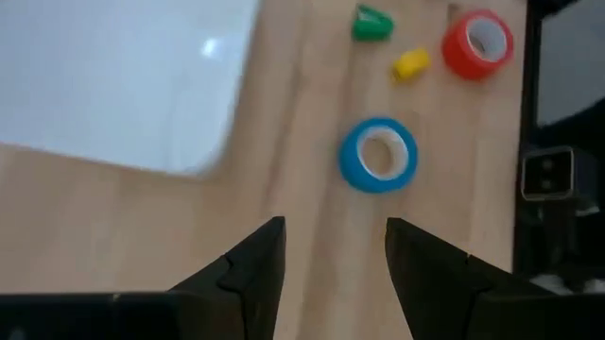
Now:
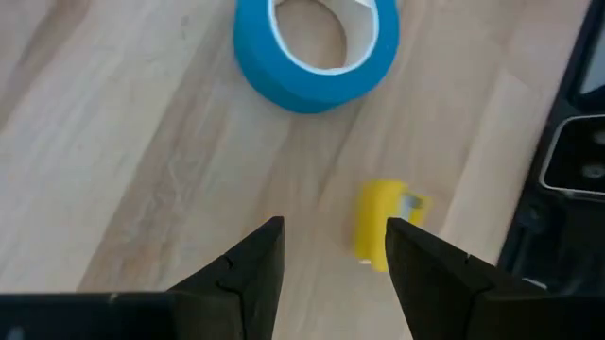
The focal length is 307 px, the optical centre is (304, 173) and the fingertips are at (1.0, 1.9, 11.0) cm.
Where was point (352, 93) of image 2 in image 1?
[401, 185]
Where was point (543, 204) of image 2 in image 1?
[531, 209]
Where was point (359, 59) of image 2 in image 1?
[401, 168]
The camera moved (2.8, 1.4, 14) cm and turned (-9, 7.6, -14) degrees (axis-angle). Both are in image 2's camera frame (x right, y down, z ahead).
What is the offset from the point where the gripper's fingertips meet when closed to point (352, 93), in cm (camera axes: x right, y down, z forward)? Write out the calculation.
In image 1: (401, 185)
Lens distortion: small
Corrected for the turn = (401, 185) rotated by (9, -7.6, 14) degrees = (358, 155)
Disparity in y = 155 - 93 = 62 px
Pixels from centre = 155 - 173 = -18 px
Depth = (focal length * move down - pixels from centre * move ahead) / disparity = (307 * 1.4 - (-18) * 14) / 62 = (429.8 - (-252)) / 62 = 681.8 / 62 = 11.0 cm
Right of the camera = (x - centre x) * depth / focal length = (352 - 304) * 11.0 / 307 = 1.7 cm
Down from the camera = (y - centre y) * depth / focal length = (93 - 173) * 11.0 / 307 = -2.9 cm
From the fingertips = (right, down, depth) - fingertips = (1.7, -2.9, 11.0) - (1.0, 1.9, 11.0) = (0.7, -4.8, 0.0) cm
If I closed now, would that point be between the fingertips? no
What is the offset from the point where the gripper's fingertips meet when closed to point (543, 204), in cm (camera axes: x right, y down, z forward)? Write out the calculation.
In image 1: (531, 209)
Lens distortion: small
Corrected for the turn = (531, 209) rotated by (9, -7.6, 14) degrees = (462, 204)
Disparity in x = 462 - 543 = -81 px
Pixels from centre = 462 - 304 = 158 px
Depth = (focal length * move right - pixels from centre * move ahead) / disparity = (307 * 2.8 - 158 * 14) / (-81) = (859.6 - 2212) / (-81) = -1352.4 / (-81) = 16.7 cm
Right of the camera = (x - centre x) * depth / focal length = (543 - 304) * 16.7 / 307 = 13.0 cm
Down from the camera = (y - centre y) * depth / focal length = (204 - 173) * 16.7 / 307 = 1.7 cm
From the fingertips = (right, down, depth) - fingertips = (13.0, 1.7, 16.7) - (1.0, 1.9, 11.0) = (12.0, -0.2, 5.7) cm
If I closed now, would that point be between the fingertips? no
